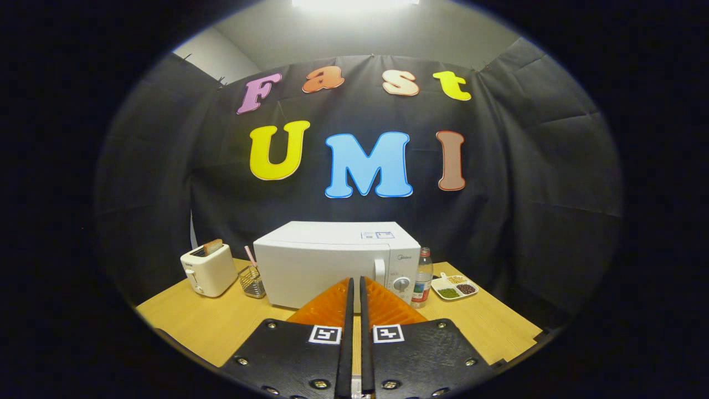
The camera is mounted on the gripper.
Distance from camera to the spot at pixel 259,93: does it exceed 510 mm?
Yes
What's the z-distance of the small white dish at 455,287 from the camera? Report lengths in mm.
Estimated at 474 mm.
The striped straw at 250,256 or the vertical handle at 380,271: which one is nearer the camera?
The vertical handle is nearer the lens.
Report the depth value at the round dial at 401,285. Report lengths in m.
Around 0.365 m.
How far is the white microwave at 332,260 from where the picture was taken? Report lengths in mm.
Close to 363 mm.
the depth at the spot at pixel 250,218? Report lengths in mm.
Looks like 712 mm.
